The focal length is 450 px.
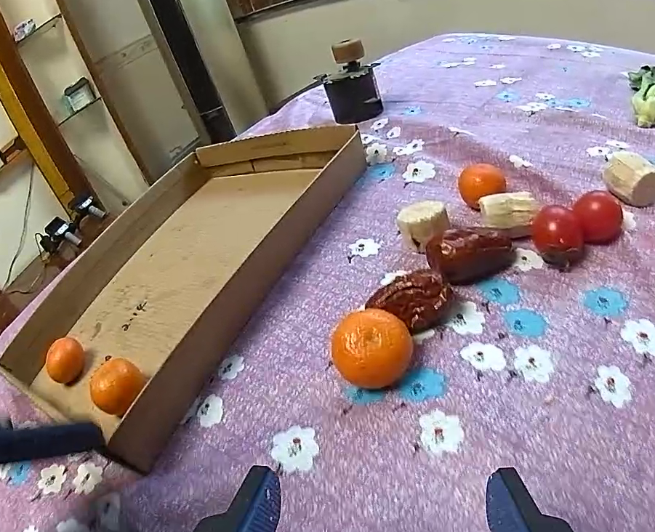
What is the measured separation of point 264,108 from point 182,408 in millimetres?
2094

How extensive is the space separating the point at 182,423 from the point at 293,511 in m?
0.089

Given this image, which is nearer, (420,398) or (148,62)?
(420,398)

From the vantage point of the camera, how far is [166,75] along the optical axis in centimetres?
205.2

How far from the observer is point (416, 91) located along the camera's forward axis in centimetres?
51.9

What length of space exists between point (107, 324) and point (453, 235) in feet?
0.879

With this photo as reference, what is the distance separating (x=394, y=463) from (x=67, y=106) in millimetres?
2206

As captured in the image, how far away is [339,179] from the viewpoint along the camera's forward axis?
1.125 ft

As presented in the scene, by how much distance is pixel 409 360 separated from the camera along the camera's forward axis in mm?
195

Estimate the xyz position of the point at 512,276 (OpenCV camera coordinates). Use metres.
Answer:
(0.102, 0.003, 0.233)

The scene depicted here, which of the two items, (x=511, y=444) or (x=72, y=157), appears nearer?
(x=511, y=444)

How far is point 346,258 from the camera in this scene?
291 mm

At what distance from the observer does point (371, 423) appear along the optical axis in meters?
0.189

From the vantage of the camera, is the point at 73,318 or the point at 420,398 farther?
the point at 73,318

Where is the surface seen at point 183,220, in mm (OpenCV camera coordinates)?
(-140, -48, 423)

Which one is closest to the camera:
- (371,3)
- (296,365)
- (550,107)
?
(296,365)

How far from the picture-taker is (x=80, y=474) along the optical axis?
8.52 inches

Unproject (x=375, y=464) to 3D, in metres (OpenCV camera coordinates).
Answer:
(0.019, 0.083, 0.173)

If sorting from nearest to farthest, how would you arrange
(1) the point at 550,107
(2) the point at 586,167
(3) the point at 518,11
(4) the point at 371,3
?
(2) the point at 586,167
(1) the point at 550,107
(3) the point at 518,11
(4) the point at 371,3

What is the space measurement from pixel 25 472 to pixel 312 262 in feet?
0.806

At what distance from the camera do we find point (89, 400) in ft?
0.877

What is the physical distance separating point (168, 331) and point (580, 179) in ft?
1.008

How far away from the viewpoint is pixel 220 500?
18.1cm
